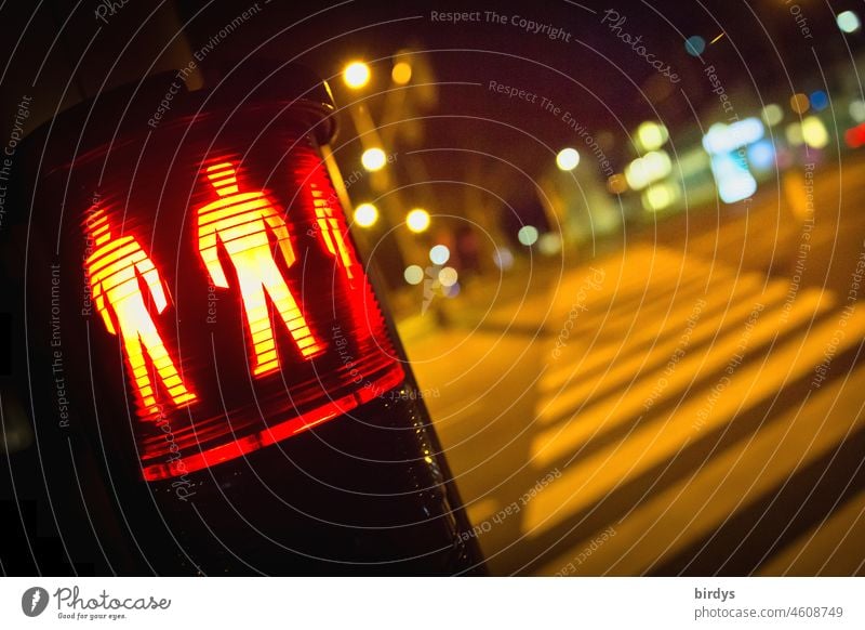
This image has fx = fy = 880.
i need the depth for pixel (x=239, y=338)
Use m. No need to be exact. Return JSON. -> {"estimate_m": 0.50}
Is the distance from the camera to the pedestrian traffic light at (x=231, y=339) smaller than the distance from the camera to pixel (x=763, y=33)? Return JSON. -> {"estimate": true}
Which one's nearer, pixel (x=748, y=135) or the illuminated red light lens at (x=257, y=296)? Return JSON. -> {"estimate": "illuminated red light lens at (x=257, y=296)"}
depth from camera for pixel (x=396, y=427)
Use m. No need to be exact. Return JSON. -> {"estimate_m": 0.54}
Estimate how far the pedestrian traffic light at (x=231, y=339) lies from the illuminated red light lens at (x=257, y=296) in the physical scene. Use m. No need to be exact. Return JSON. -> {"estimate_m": 0.03}
